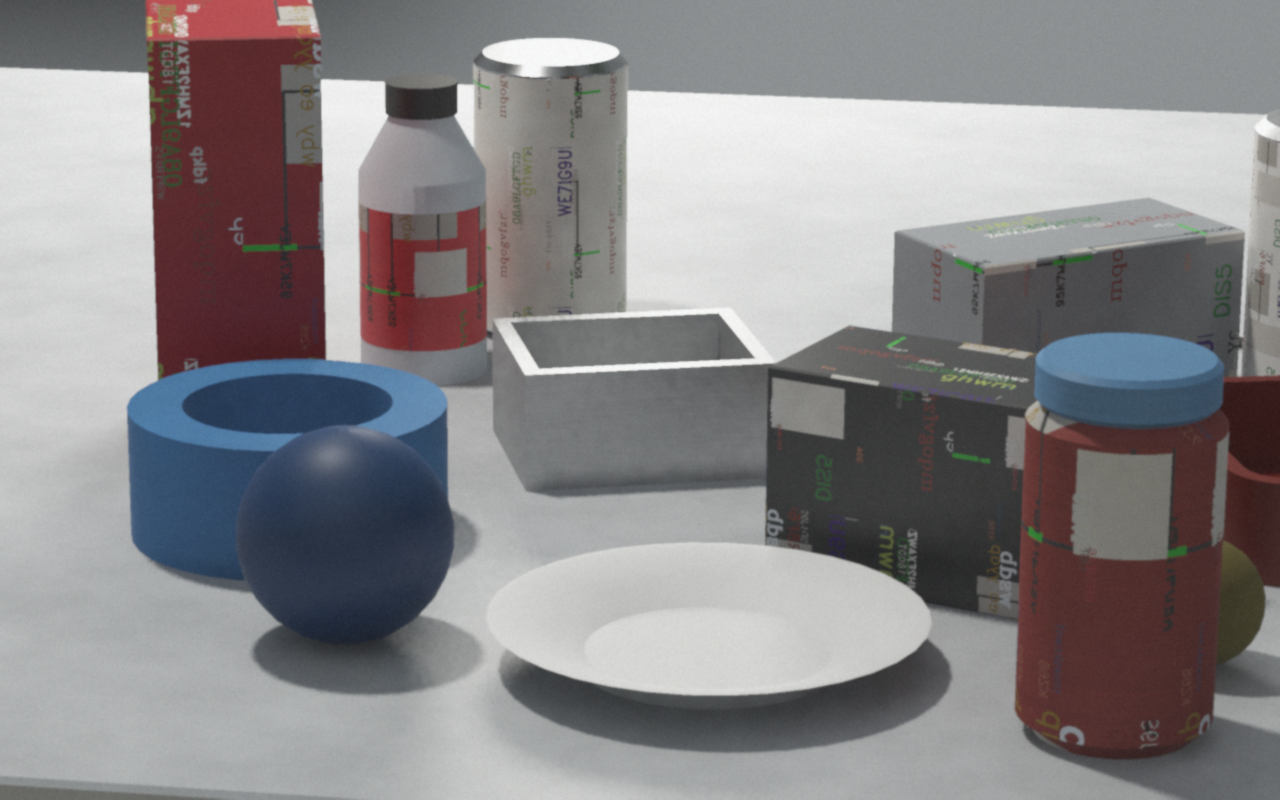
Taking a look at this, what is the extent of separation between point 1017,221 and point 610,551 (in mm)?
290

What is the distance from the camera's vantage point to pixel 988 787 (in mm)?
1119

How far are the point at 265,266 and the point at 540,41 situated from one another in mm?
247

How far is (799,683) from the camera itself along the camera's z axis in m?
1.164

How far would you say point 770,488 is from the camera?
1295mm

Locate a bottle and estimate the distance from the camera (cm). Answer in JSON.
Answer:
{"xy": [423, 237], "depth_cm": 150.6}

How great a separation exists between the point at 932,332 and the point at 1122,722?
1.139 feet

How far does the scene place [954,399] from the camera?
1.251m

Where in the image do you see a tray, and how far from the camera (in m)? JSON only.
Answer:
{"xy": [630, 402], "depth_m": 1.390}

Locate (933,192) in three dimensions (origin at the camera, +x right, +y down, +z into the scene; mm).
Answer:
(148, -104, 1861)

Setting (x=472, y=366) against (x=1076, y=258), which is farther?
(x=472, y=366)

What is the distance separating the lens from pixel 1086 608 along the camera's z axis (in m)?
1.124

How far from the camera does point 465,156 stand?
151.2 cm

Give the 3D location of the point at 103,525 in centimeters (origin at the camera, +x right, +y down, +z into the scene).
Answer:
(-19.6, 4.6, 135.1)

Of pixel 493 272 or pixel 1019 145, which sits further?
pixel 1019 145

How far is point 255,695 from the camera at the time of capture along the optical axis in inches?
46.78

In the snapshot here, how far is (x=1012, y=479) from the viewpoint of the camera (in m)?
1.247

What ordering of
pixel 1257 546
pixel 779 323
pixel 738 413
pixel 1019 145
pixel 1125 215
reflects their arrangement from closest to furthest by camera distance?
pixel 1257 546
pixel 738 413
pixel 1125 215
pixel 779 323
pixel 1019 145

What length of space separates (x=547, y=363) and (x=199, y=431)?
19.8 centimetres
